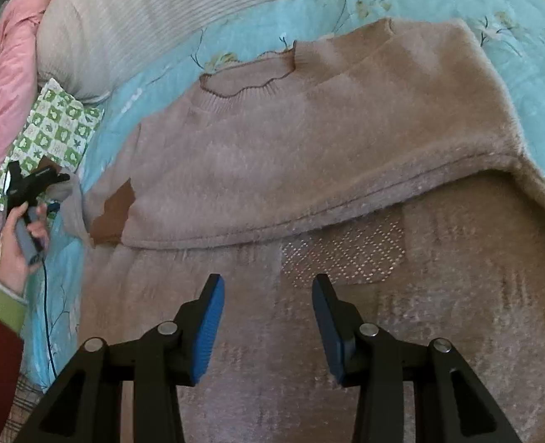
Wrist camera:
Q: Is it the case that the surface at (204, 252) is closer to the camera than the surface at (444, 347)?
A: Nope
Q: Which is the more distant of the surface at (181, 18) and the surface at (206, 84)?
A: The surface at (181, 18)
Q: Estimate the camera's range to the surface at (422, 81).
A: 14.6 cm
